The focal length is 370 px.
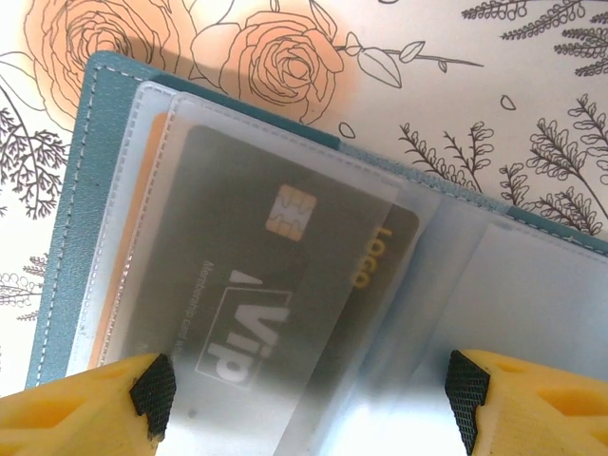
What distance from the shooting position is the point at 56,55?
0.285 ft

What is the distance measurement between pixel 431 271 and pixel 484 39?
2.11 inches

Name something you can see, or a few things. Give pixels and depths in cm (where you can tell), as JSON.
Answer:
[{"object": "dark card", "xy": [276, 295], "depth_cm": 8.7}, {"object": "orange card", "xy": [143, 181], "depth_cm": 8.2}, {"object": "clear sleeve", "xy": [181, 133]}, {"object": "card holder", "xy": [66, 218], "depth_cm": 8.8}]

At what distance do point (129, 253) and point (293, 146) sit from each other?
1.79 inches

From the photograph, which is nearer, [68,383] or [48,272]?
[68,383]

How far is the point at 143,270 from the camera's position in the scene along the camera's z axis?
0.087m

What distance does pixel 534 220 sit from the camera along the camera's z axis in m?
0.087

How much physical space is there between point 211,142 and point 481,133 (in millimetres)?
62

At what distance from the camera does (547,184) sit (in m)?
0.089

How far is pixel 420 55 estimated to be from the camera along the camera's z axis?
0.275 ft

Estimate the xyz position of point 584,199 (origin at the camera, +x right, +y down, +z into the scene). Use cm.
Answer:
(6.8, -0.7, 8.9)

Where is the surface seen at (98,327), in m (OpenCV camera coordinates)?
(-0.052, 0.025, 0.092)

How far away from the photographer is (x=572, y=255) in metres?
0.082

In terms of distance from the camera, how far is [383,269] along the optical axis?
85 millimetres

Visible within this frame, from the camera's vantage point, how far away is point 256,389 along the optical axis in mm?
93
